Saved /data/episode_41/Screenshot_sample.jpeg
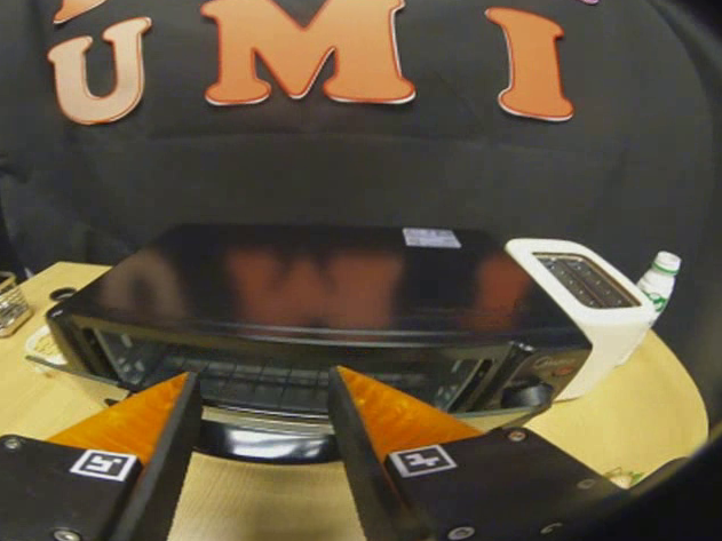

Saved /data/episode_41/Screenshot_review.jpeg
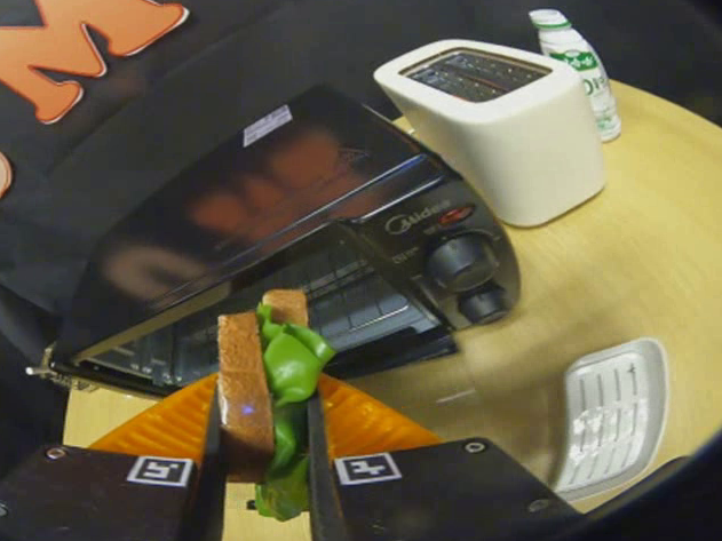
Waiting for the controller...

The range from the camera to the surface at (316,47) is 18.2 in.
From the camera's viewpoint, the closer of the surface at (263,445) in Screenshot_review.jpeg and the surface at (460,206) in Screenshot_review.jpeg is the surface at (263,445) in Screenshot_review.jpeg.
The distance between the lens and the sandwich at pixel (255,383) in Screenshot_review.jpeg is 4.3 in.
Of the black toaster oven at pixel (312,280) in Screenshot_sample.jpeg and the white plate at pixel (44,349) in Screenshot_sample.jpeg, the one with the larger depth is the white plate.
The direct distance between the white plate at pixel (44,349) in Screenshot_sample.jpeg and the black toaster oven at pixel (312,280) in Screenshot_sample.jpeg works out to 17.2 in.
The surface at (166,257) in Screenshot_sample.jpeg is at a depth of 12.4 in.
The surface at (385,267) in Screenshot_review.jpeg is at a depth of 7.3 in.
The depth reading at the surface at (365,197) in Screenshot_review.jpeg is 6.5 in.
